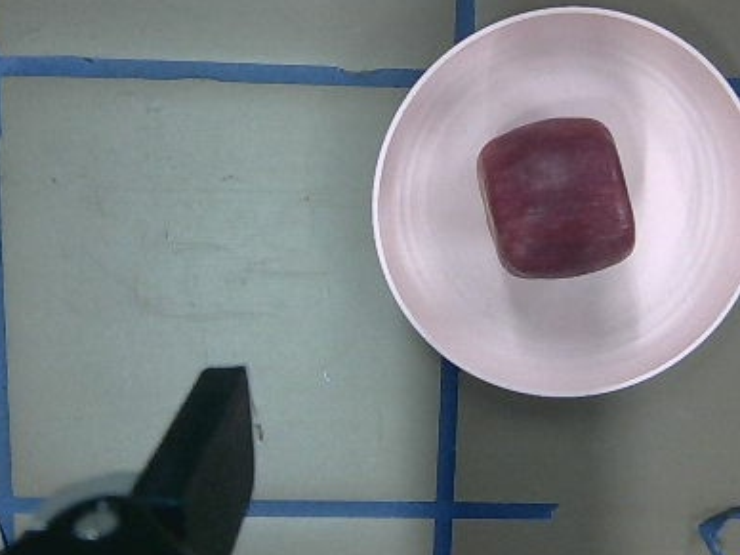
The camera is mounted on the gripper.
Operator: Is the shortest distance from the dark red apple at 554,185 to the gripper's pointing ray greater than 1 centimeter?
Robot: yes
Operator: Does the wide pale pink plate at 596,332 need to move down or up in the image so that it reaches the dark red apple at 554,185?
Robot: up
Operator: Assume the gripper stays where it is. Does the wide pale pink plate at 596,332 need to move right to align with it?
Robot: no
Operator: Is 40 centimeters of forward travel enough to carry the fingertips beyond the point where they line up with the dark red apple at 554,185?
Robot: yes
